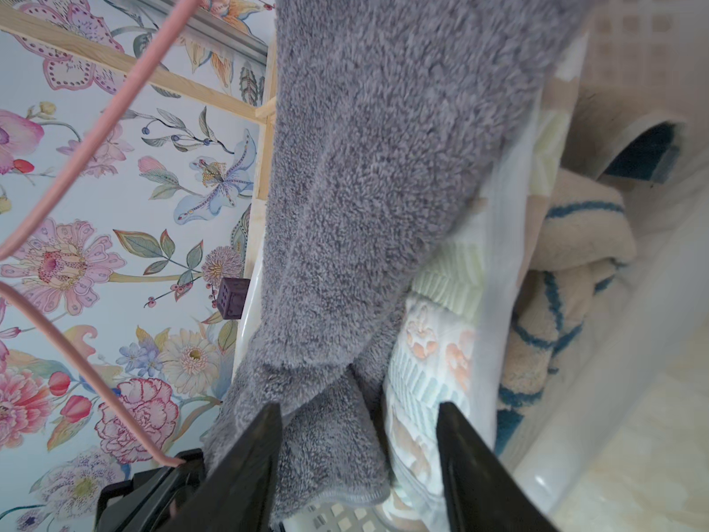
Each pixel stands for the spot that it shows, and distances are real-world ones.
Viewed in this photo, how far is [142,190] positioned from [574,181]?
26.52 inches

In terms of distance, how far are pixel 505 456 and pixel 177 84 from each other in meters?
0.558

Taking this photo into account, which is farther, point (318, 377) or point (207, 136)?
point (207, 136)

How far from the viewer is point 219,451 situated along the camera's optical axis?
0.206 meters

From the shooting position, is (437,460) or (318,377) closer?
(437,460)

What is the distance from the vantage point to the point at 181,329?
0.633 meters

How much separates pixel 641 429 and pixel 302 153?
22.1 cm

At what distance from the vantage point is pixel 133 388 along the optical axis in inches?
23.26

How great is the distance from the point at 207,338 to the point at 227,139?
41.1cm

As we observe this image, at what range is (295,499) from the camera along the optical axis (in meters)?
0.199

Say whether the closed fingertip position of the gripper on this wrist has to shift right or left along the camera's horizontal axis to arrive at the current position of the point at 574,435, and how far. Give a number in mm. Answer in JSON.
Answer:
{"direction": "right", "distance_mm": 66}

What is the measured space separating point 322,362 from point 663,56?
0.202m

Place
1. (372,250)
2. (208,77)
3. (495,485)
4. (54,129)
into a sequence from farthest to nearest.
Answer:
(208,77) → (54,129) → (372,250) → (495,485)

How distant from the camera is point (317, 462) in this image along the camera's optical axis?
19.9cm

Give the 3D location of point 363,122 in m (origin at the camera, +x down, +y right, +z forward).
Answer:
(-0.049, 0.003, 0.107)

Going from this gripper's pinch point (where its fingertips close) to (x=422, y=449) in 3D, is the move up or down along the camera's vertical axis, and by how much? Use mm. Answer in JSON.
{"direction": "down", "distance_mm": 42}

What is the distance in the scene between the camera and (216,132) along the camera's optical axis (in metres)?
0.627

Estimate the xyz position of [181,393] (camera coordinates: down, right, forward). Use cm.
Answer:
(25.2, -36.8, 64.6)

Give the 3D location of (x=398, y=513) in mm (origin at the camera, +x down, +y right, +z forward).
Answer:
(150, 29, 199)

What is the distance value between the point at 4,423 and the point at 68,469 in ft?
0.417

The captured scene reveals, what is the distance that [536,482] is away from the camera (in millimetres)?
98

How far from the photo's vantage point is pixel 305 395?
17.2cm

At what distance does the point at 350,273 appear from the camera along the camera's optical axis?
0.446 ft

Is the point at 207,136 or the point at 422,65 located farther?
the point at 207,136

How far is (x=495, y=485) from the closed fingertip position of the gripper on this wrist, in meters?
0.043

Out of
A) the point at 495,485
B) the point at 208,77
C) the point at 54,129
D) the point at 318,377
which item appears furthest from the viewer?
the point at 208,77

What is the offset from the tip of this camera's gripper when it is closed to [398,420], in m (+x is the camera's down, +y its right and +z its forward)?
(0.039, 0.025, 0.086)
